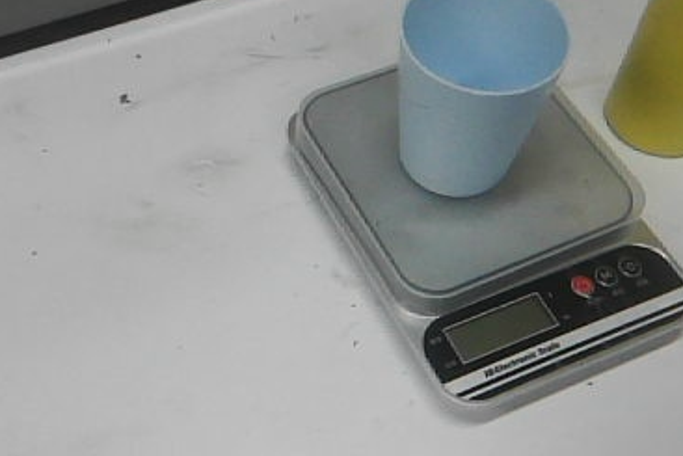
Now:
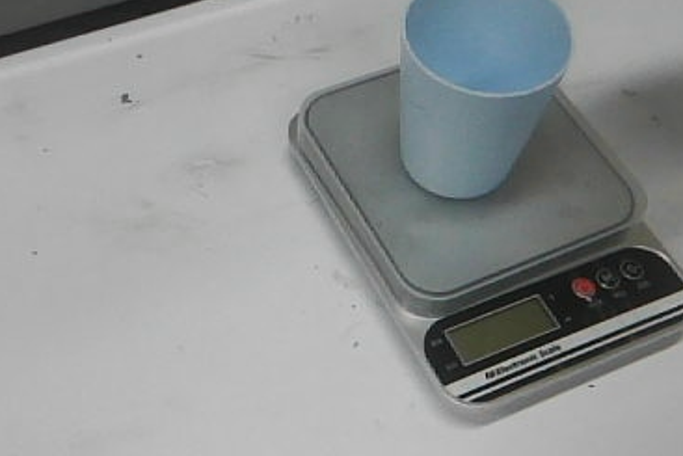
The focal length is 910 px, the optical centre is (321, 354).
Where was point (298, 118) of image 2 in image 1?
[297, 117]
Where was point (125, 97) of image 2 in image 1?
[124, 98]
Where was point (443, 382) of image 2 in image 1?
[442, 380]
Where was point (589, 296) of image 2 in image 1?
[587, 294]
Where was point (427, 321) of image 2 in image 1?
[426, 319]
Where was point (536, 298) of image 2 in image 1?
[535, 296]
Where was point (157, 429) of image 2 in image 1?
[157, 428]
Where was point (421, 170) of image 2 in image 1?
[419, 168]
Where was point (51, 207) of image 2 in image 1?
[50, 207]
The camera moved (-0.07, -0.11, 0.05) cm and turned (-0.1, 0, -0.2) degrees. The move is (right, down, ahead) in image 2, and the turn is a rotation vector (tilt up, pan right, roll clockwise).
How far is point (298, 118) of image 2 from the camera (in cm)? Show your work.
Match in image 1: (297, 117)
Lens distortion: small
Corrected for the turn = (297, 117) rotated by (0.1, 0, 0.2) degrees = (298, 115)
Disparity in y = 115 − 118 = -3 px, too small to triangulate
Depth ≈ 48.3 cm
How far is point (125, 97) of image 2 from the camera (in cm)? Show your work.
Match in image 1: (124, 98)
Lens distortion: small
Corrected for the turn = (124, 98) rotated by (0.1, 0, 0.2) degrees = (125, 96)
Disparity in y = 96 − 97 = -1 px, too small to triangulate
Depth ≈ 53.4 cm
